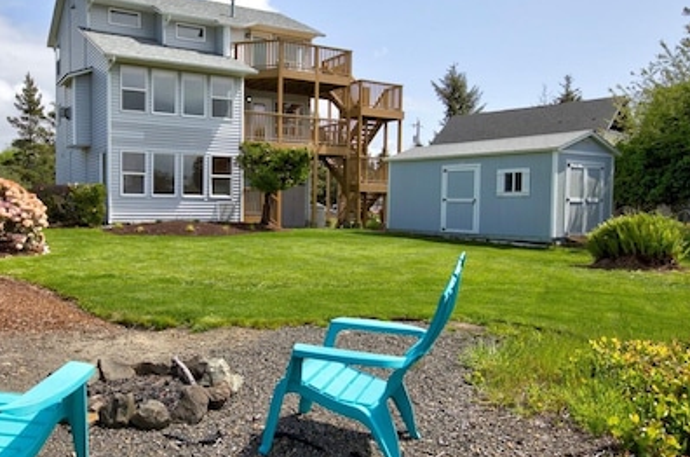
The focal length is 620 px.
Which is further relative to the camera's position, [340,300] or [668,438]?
[340,300]

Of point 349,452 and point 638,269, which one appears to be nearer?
point 349,452

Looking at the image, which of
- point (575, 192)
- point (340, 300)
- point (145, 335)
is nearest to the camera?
point (145, 335)

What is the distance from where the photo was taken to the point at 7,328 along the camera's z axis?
225 inches

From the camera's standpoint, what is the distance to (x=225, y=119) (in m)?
22.8

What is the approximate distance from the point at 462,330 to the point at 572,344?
118 centimetres

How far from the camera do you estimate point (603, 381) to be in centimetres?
428

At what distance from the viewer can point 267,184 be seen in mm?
20784

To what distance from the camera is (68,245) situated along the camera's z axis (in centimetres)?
1400

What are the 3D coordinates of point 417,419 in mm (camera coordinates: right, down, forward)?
(427, 1159, 3793)

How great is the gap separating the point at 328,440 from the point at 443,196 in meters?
18.5

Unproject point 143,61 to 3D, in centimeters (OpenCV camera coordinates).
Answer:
(-678, -561, 2021)

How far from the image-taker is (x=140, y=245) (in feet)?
48.1

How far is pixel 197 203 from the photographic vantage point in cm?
2191

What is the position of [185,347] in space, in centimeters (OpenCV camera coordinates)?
(-140, 105, 525)

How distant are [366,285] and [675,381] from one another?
5917 mm

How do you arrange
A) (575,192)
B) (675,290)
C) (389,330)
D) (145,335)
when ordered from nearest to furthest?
1. (389,330)
2. (145,335)
3. (675,290)
4. (575,192)

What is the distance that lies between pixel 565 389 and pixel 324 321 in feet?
9.37

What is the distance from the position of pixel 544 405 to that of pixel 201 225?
1749cm

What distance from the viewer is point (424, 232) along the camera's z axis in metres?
22.0

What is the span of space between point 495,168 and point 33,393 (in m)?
18.9

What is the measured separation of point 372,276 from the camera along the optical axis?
10.5 m
